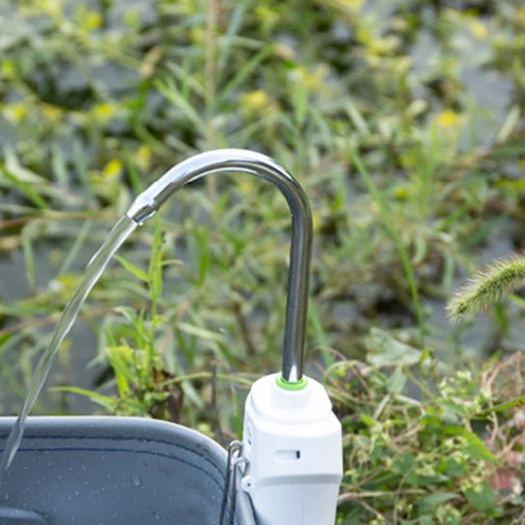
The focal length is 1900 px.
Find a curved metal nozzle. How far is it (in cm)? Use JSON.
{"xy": [297, 231], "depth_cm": 100.0}
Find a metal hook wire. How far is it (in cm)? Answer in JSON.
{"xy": [228, 506], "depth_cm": 100.7}
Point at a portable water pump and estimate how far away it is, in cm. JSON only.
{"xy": [282, 426], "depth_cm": 98.9}
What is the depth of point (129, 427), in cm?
105.0
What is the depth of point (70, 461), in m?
1.067
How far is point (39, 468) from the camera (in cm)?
106.8
